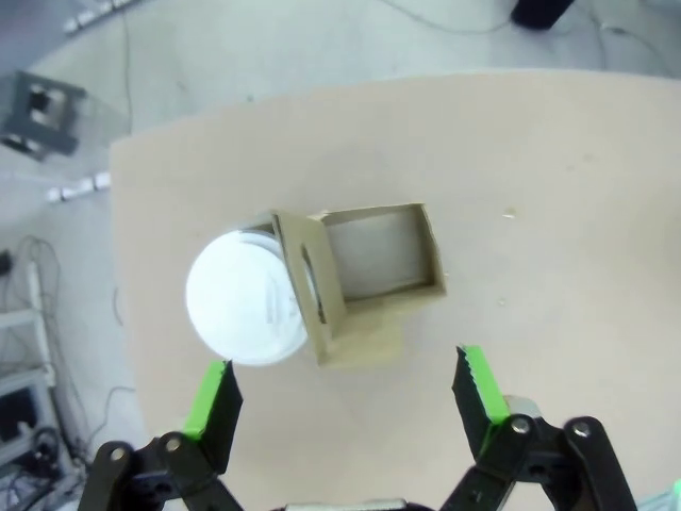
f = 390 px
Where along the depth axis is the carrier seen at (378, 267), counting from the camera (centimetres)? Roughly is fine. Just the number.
40
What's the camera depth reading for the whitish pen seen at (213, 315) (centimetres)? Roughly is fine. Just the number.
Not found.
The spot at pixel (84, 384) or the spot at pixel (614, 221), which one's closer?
spot at pixel (614, 221)
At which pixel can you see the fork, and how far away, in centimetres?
Can't see any fork.
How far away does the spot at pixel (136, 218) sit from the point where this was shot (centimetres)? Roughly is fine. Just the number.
44
